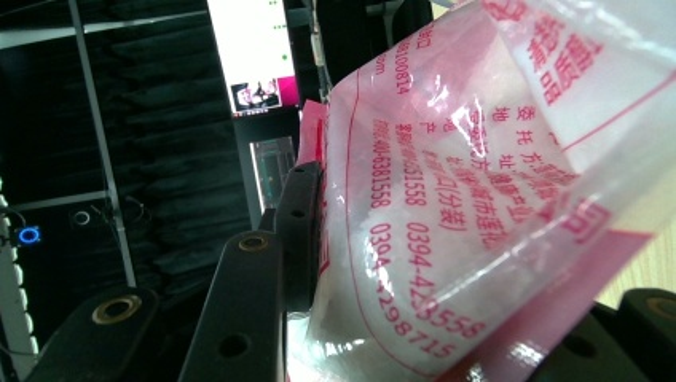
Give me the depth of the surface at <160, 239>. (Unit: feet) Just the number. 9.9
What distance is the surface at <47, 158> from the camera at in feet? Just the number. 9.5
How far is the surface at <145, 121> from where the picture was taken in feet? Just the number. 9.5
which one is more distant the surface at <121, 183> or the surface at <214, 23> surface at <121, 183>
